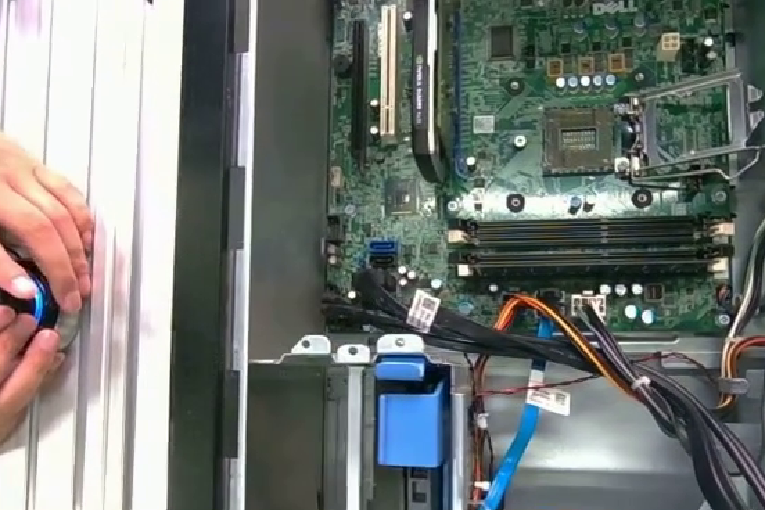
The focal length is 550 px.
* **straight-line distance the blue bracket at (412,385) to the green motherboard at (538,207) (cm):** 18
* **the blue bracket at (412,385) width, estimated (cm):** 3
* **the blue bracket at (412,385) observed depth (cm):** 21
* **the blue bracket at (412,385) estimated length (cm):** 4
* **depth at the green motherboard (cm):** 34
